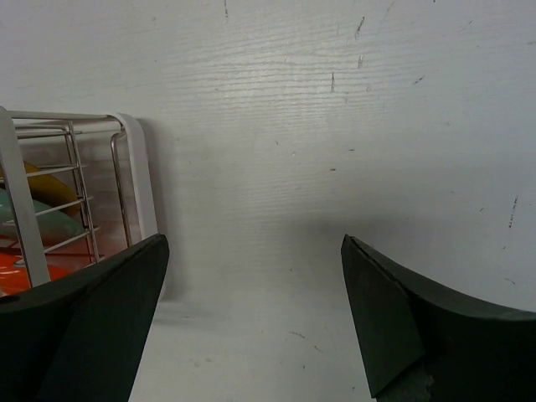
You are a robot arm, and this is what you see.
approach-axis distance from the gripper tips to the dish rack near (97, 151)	13.7 centimetres
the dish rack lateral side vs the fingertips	Left
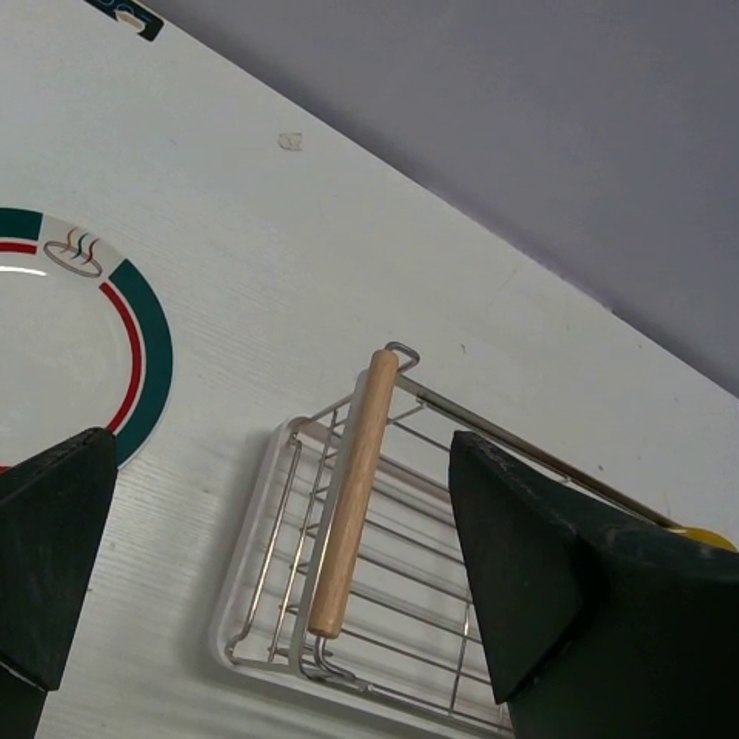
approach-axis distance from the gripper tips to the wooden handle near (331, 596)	0.9 centimetres
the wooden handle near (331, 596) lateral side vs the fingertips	Right
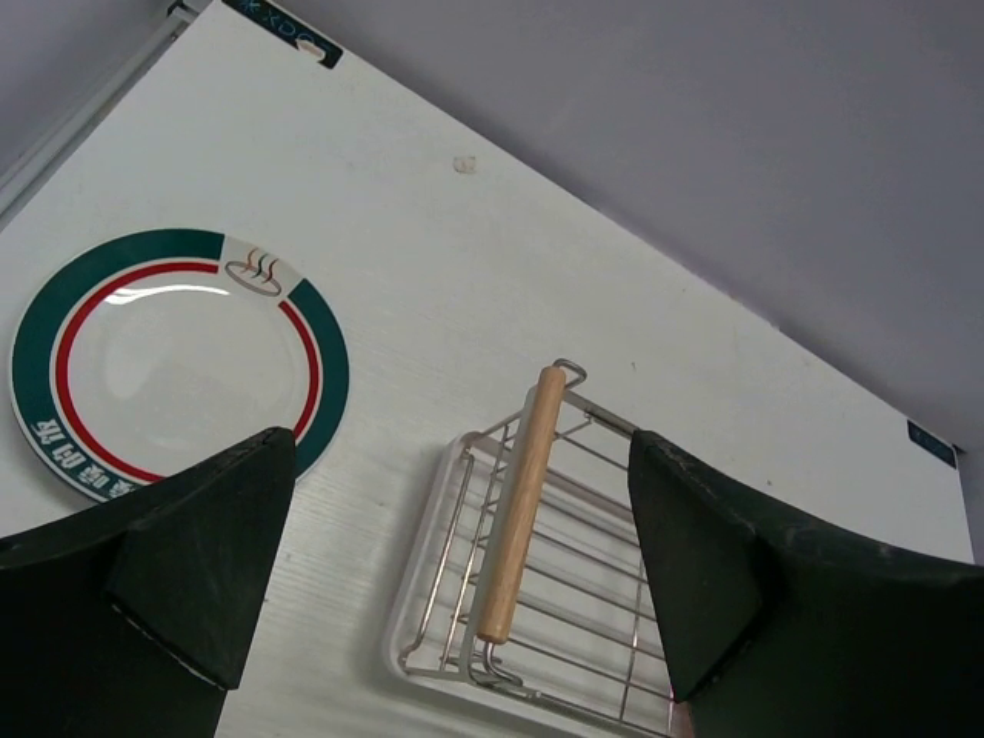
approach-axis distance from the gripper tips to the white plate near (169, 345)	18.5 centimetres
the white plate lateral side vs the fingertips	Left
